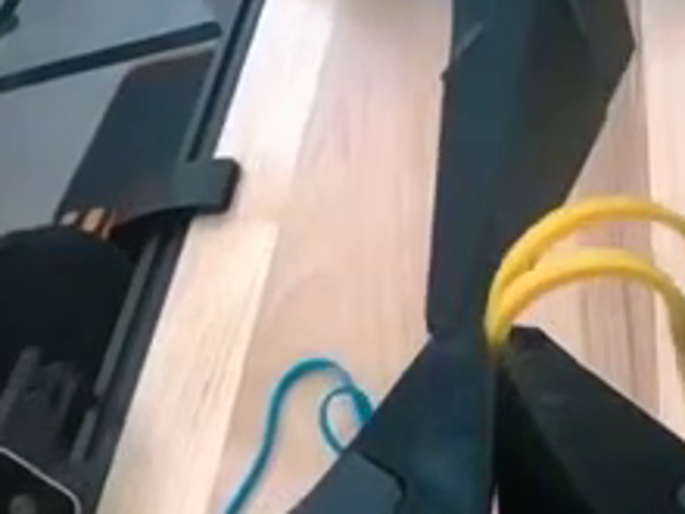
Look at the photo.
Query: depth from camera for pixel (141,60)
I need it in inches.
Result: Roughly 86.7 inches.
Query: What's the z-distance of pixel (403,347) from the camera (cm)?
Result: Its depth is about 32.5 centimeters.
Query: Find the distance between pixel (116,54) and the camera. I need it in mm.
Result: Depth: 2269 millimeters.
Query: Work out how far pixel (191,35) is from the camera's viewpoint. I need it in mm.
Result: About 2182 millimeters from the camera.
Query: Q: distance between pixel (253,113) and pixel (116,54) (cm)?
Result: About 192.8 centimeters.
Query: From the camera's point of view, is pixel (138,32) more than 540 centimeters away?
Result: No
